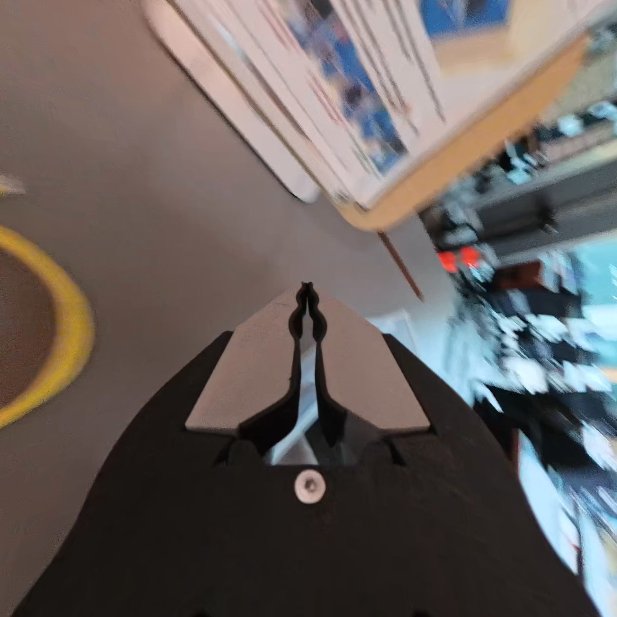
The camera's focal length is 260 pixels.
- Note to self: check how much farther point (229, 28) is from the camera than point (314, 562).
- 14.4 centimetres
- Note to self: check how much farther point (512, 230) is from the camera than point (57, 351).
- 48.9 centimetres
- Note to self: check how much farther point (532, 369) is from the camera than point (5, 160).
- 388.6 centimetres
- what depth is point (366, 171) at
- 26.1 centimetres
- Next, the distance between point (366, 171) and point (314, 562).
- 28.9 centimetres
